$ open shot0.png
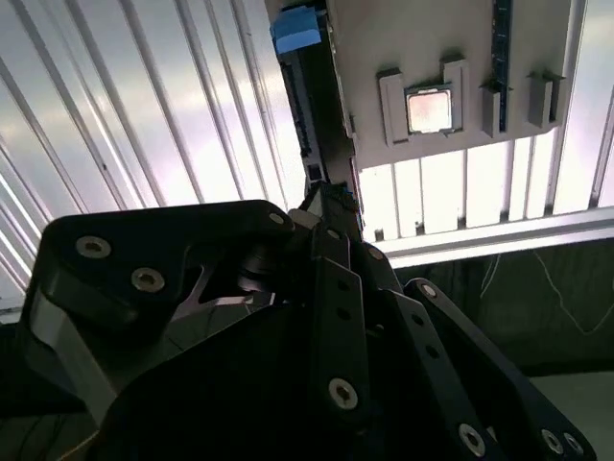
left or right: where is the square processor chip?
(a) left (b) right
b
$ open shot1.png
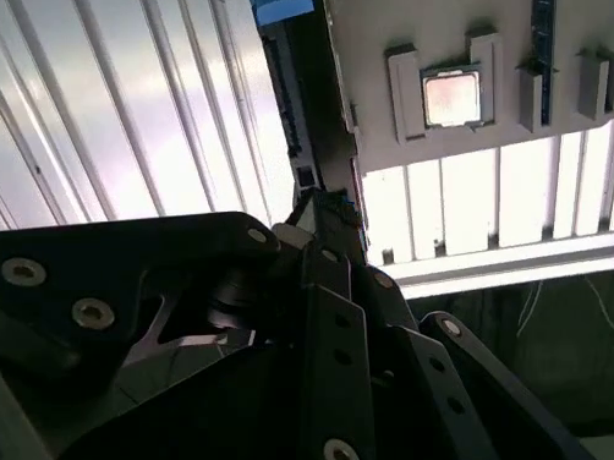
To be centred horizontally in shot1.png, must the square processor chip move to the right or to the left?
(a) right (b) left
b
